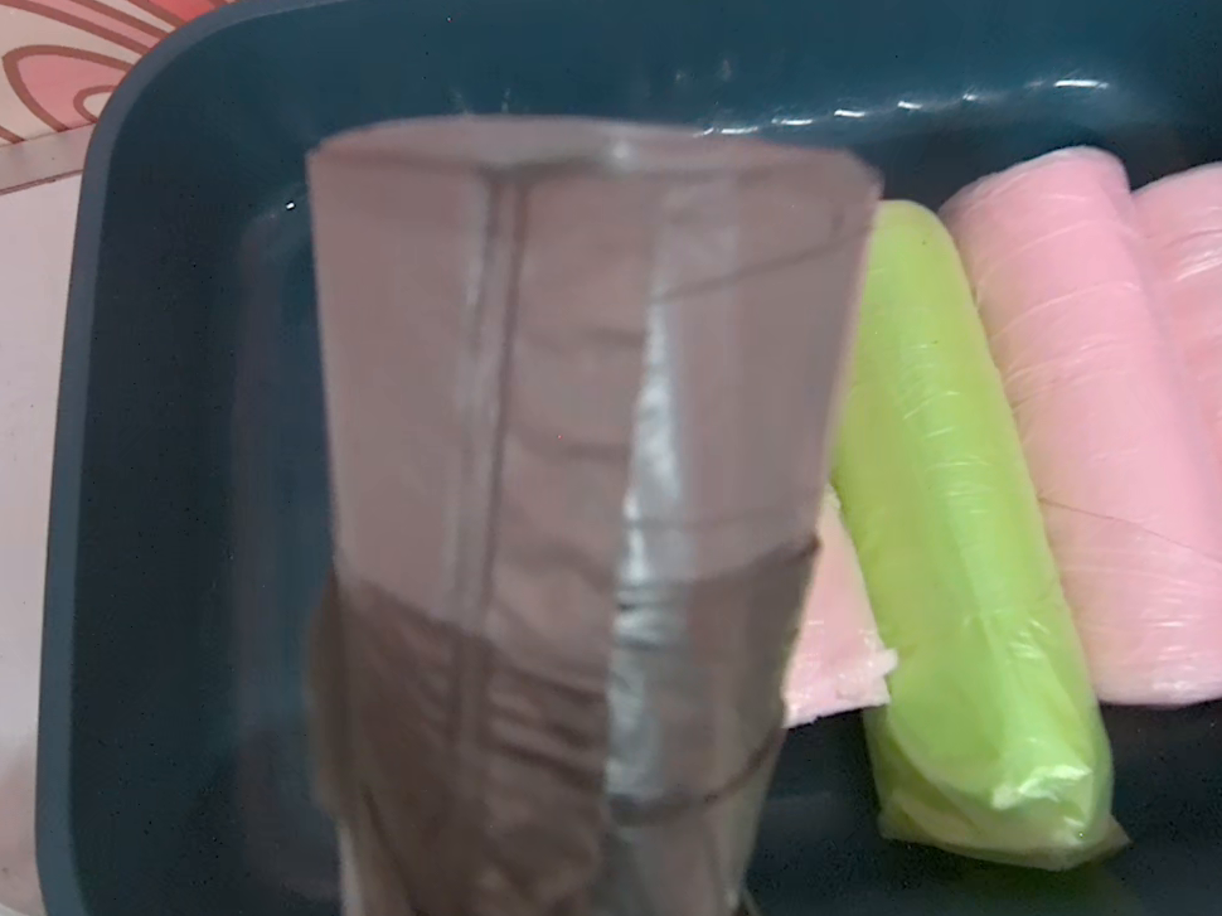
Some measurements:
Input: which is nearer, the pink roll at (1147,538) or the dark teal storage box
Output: The pink roll is nearer the lens.
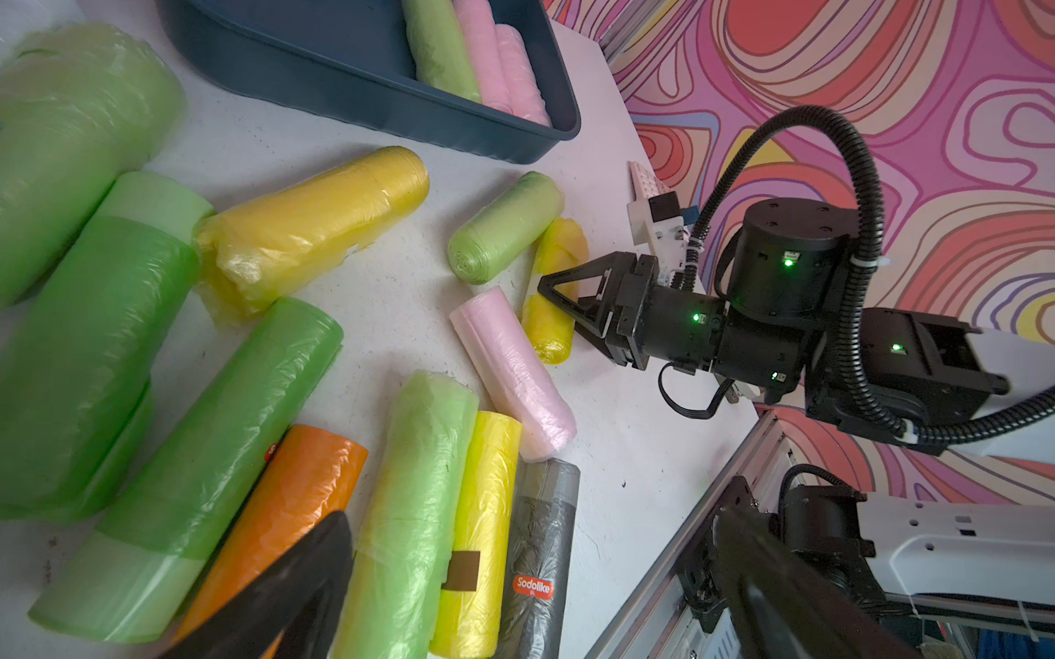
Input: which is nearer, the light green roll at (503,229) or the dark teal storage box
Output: The dark teal storage box is nearer the lens.
